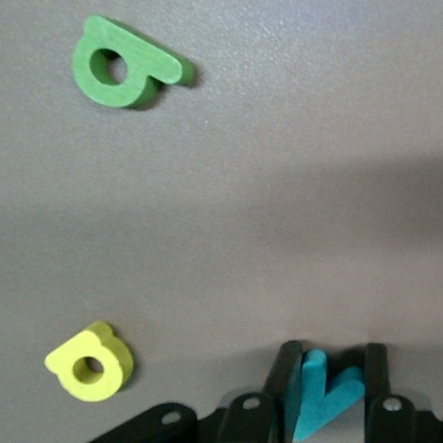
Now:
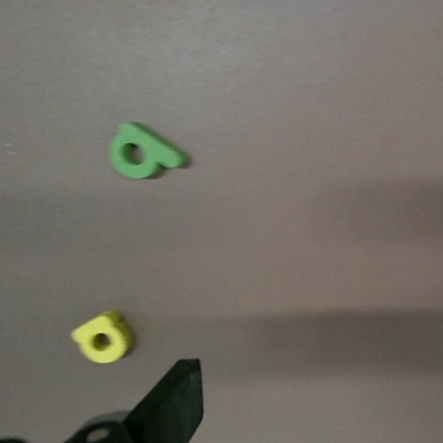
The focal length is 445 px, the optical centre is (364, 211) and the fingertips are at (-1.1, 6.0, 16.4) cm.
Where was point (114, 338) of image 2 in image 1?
[106, 362]
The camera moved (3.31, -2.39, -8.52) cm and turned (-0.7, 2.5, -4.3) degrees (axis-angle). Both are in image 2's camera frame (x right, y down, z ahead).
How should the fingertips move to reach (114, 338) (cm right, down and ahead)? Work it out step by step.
In image 1: (106, 362)
Lens distortion: small
Without the rotation = (106, 362) rotated by (0.7, -2.5, 4.3) degrees = (70, 339)
Parallax in x = 70 - 114 = -44 px
Pixels from centre = 70 - 364 = -294 px
Depth = (focal length * move right - pixels from centre * move ahead) / parallax = (445 * 3.31 - (-294) * (-8.52)) / (-44) = (1472.95 - 2504.88) / (-44) = -1031.93 / (-44) = 23.5 cm
Right of the camera ≈ -13.4 cm
Down from the camera ≈ 6.8 cm
From the fingertips = (right, down, depth) - fingertips = (-13.4, 6.8, 23.5) - (-1.1, 6.0, 16.4) = (-12.3, 0.8, 7.1) cm
If I closed now, would that point be between the fingertips? no
